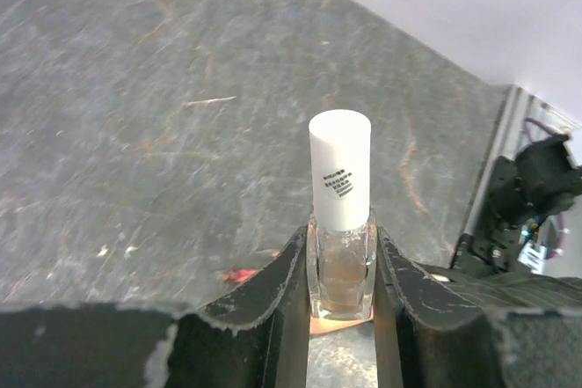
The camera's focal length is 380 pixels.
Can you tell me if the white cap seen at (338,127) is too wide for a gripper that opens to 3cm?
no
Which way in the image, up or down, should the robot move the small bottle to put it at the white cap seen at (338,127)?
up
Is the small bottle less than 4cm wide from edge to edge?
yes
